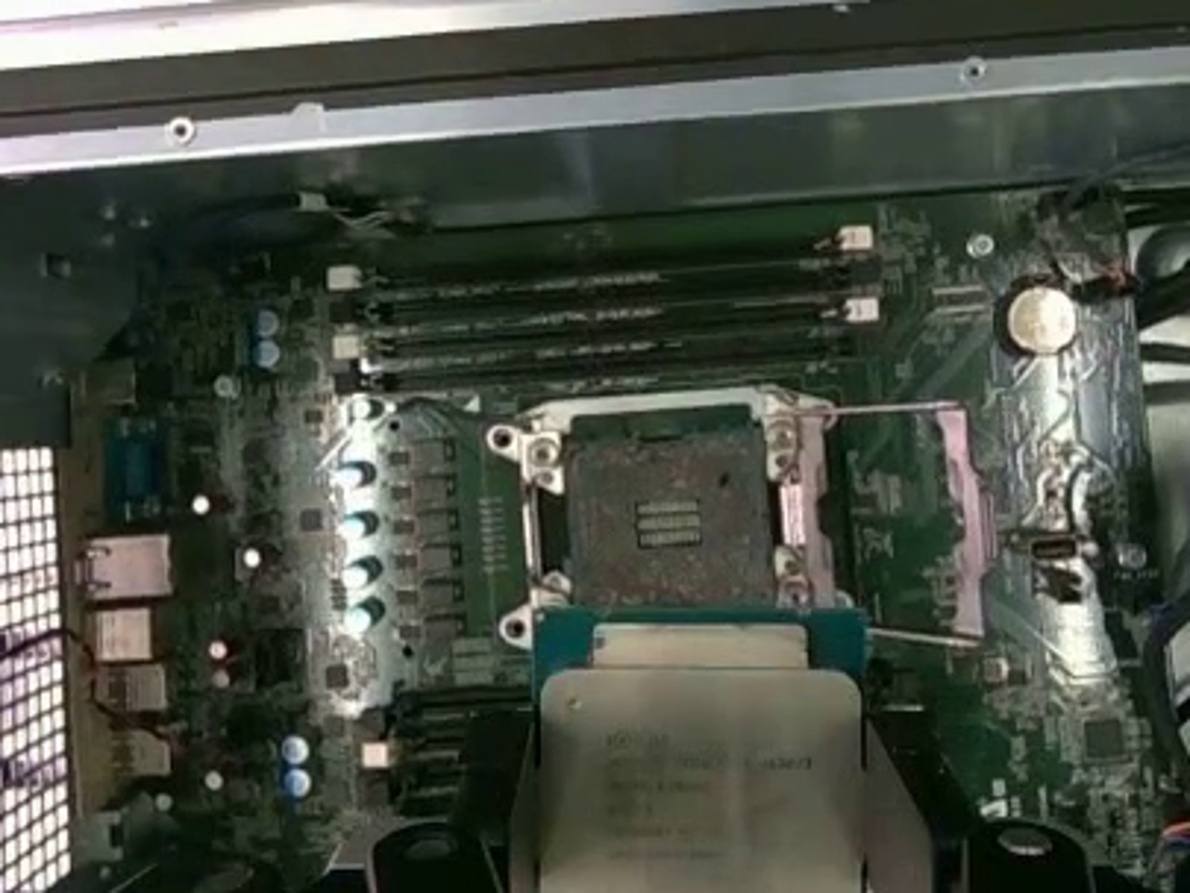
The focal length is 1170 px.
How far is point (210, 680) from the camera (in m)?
0.338
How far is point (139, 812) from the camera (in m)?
0.327
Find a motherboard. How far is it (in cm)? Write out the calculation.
Location: (389, 433)
Edges: (96, 539), (1145, 528)
Apparent size = √((1145 - 96)² + (539 - 528)²) = 1049 px
True size ≈ 29.8 cm
Distance from the camera = focal length × true size / apparent size = 1170 × 29.8 / 1049 = 33.2 cm
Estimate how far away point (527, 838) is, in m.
0.138
